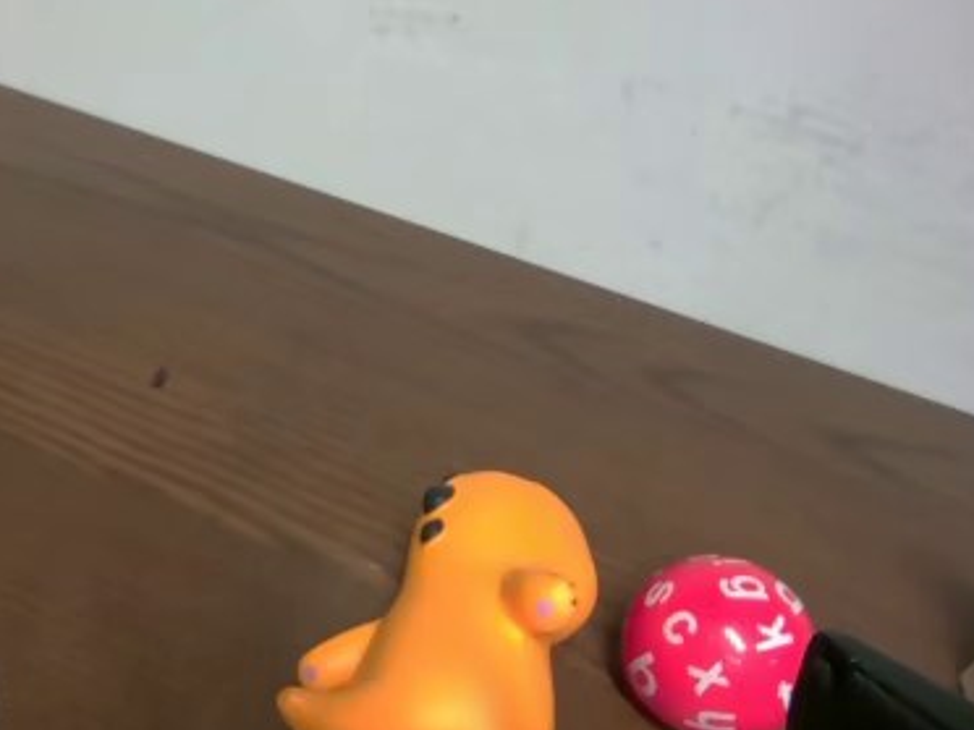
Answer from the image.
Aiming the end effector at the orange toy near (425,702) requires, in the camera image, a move down.
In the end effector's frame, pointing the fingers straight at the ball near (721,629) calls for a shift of 11.5cm to the right and 12.7cm down.
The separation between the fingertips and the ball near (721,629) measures 22.5cm.
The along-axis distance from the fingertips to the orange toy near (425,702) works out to 9.1cm.
